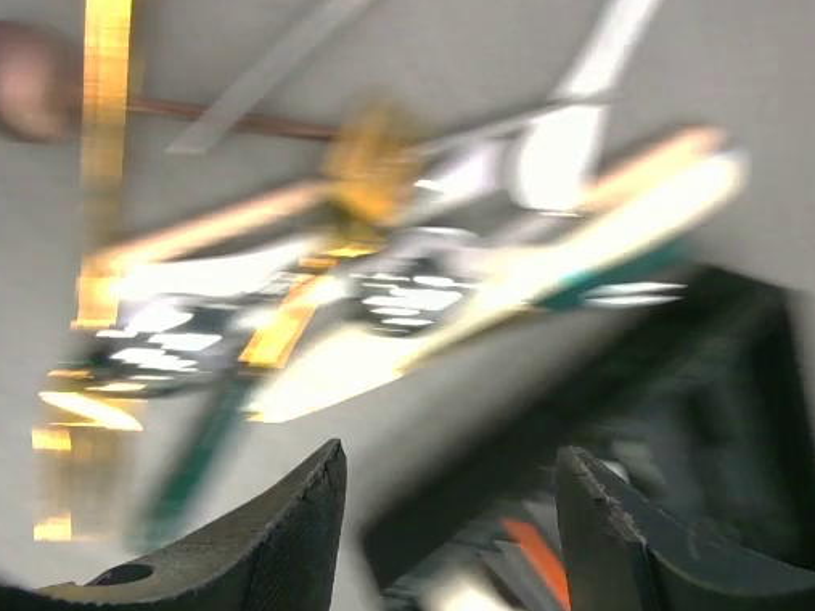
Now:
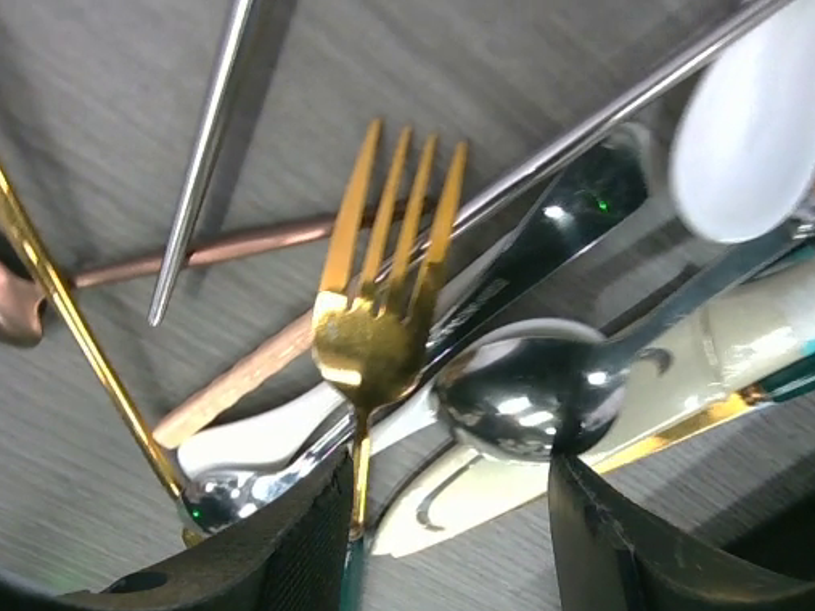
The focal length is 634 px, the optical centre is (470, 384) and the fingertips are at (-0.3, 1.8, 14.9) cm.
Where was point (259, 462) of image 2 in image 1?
[207, 295]
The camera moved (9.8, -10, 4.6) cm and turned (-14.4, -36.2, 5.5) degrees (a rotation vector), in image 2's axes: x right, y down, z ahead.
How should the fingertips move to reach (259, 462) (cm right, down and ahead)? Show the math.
In image 1: (207, 295)
Lens distortion: small
With the camera's turn undone = (207, 295) rotated by (14.4, 36.2, -5.5) degrees = (607, 135)
Shift in x = 607 - 259 = 348 px
Pixels from centre = 607 - 470 = 137 px
Depth = (focal length · move right - pixels from centre · move ahead) / shift = (634 · 9.8 - 137 · 4.6) / 348 = (6213.2 - 630.2) / 348 = 5583 / 348 = 16.0 cm
Right of the camera = (x - centre x) · depth / focal length = (259 - 470) · 16.0 / 634 = -5.3 cm
Down from the camera = (y - centre y) · depth / focal length = (462 - 384) · 16.0 / 634 = 2.0 cm
From the fingertips = (right, down, depth) - fingertips = (-5.3, 2.0, 16.0) - (-0.3, 1.8, 14.9) = (-5.0, 0.2, 1.1) cm
Between the fingers? no
